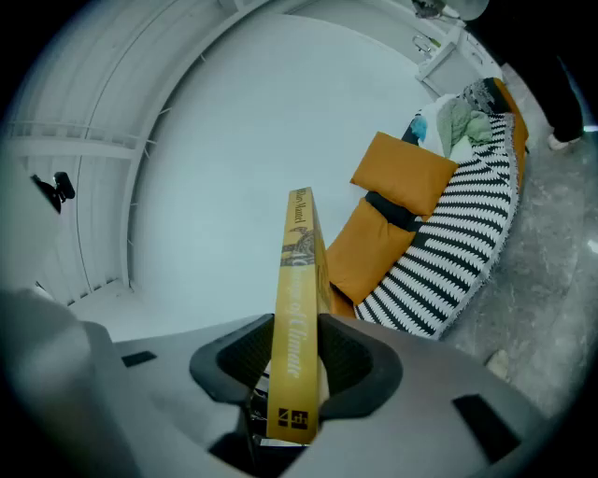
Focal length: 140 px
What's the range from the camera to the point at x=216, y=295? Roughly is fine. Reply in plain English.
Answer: The point at x=216, y=295 sits 122 cm from the camera.
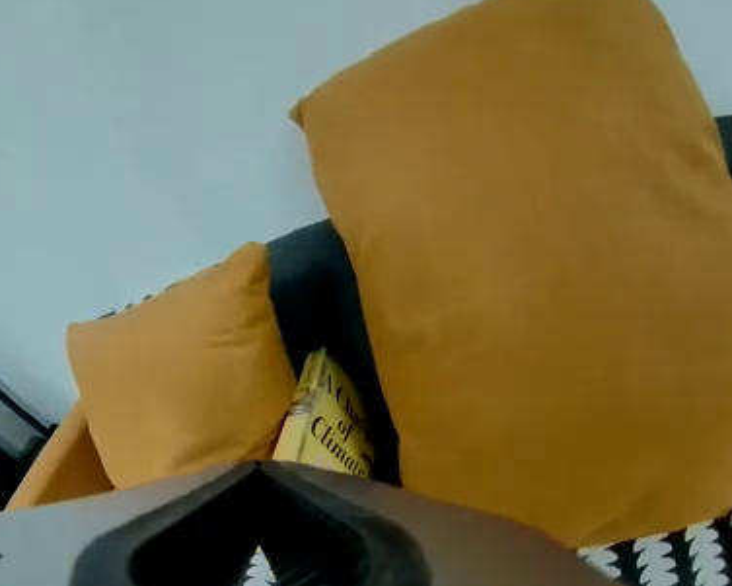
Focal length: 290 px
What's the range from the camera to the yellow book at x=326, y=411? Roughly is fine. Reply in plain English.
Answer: The yellow book at x=326, y=411 sits 32 cm from the camera.
